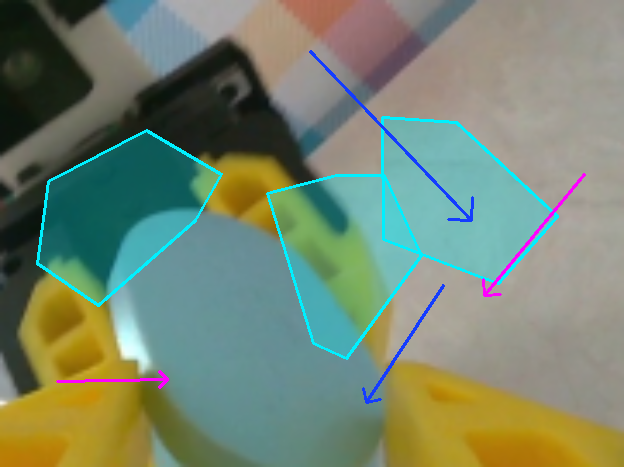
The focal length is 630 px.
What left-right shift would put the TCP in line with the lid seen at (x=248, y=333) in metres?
0.003 metres to the left
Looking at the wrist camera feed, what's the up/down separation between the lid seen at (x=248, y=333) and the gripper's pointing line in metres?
0.003 metres up
